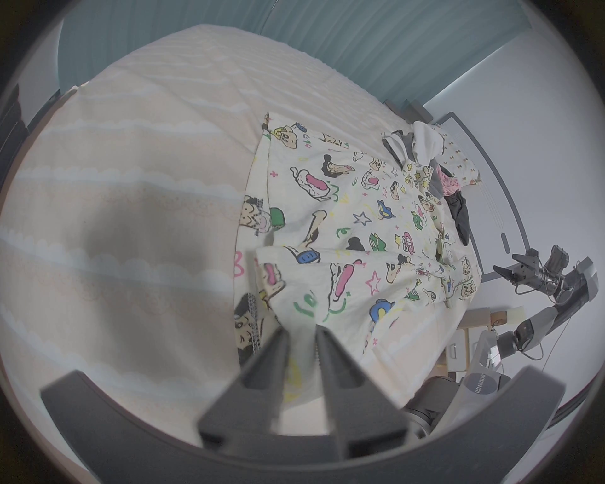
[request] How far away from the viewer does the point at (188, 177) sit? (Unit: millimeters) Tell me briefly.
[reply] From the lens, the point at (188, 177) is about 123 mm away.
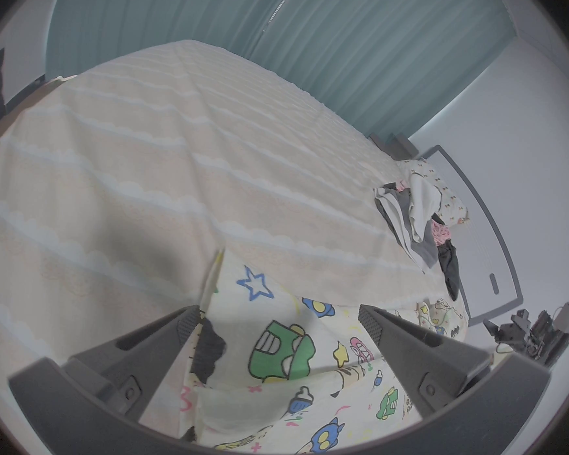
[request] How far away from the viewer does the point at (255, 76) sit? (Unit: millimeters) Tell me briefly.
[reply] From the lens, the point at (255, 76) is about 494 mm away.
